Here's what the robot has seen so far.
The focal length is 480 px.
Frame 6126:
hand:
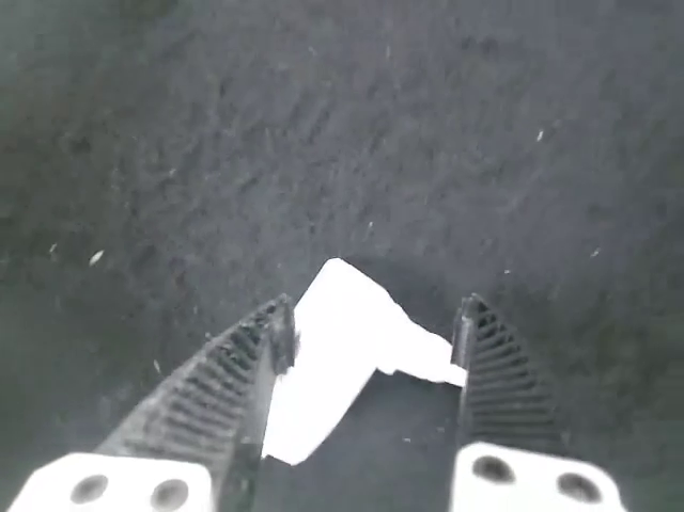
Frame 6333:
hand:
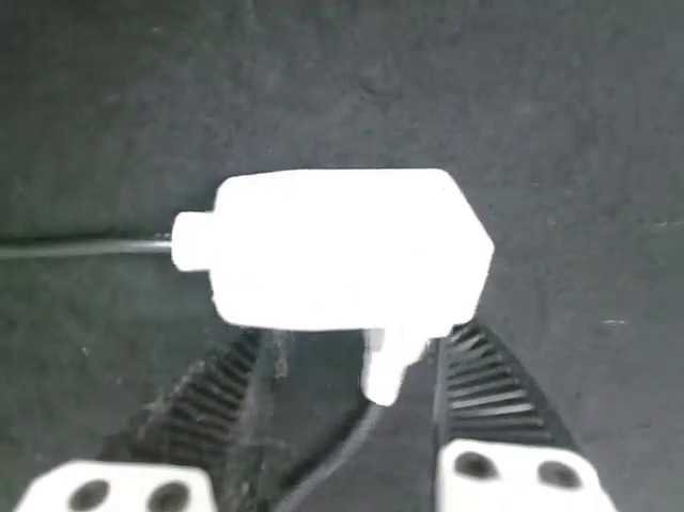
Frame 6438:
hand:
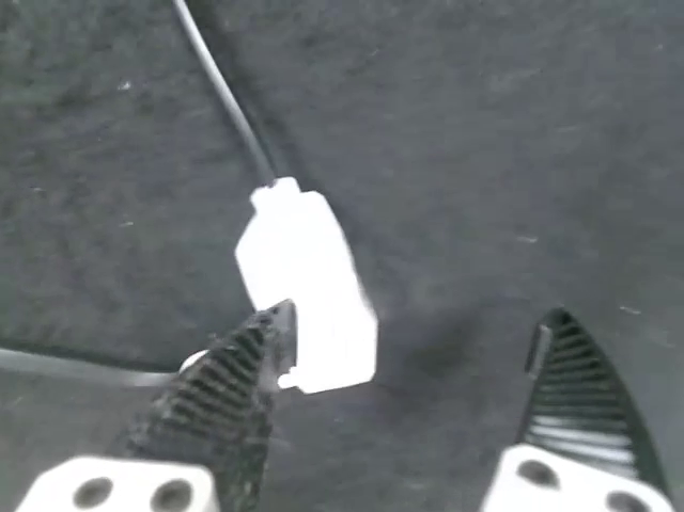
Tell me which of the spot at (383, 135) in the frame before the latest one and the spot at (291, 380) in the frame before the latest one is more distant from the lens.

That would be the spot at (291, 380) in the frame before the latest one.

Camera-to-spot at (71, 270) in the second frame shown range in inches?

Approximately 4.2 inches.

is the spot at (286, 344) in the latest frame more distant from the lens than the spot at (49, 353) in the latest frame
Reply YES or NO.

NO

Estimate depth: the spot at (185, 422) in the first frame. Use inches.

Estimated at 3.4 inches.

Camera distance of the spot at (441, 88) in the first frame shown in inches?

The camera is 5.4 inches from the spot at (441, 88) in the first frame shown.

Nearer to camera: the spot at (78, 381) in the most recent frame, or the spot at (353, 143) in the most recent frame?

The spot at (353, 143) in the most recent frame, by the look of it.

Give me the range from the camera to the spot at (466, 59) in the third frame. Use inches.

The spot at (466, 59) in the third frame sits about 4.9 inches away.

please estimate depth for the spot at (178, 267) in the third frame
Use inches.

5.7 inches from the camera.

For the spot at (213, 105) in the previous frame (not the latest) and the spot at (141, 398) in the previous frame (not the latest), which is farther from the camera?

The spot at (141, 398) in the previous frame (not the latest) is further.

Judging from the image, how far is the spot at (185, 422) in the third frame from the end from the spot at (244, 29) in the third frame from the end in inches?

Roughly 4.1 inches in a straight line.

